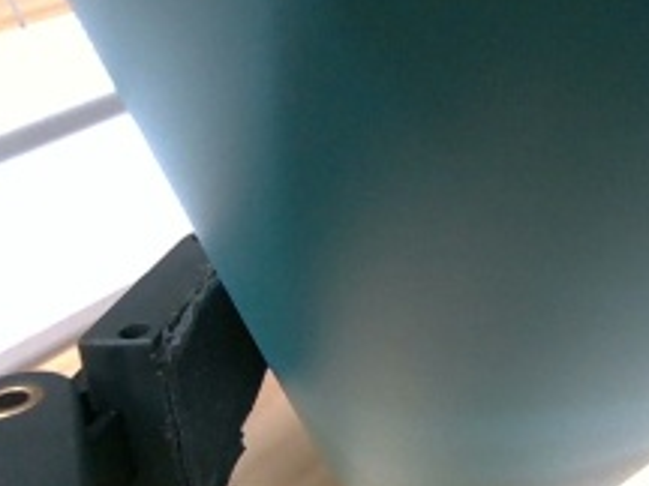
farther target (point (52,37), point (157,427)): Point (52,37).
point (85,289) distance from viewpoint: 8.4 inches.
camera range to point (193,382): 3.2 inches.
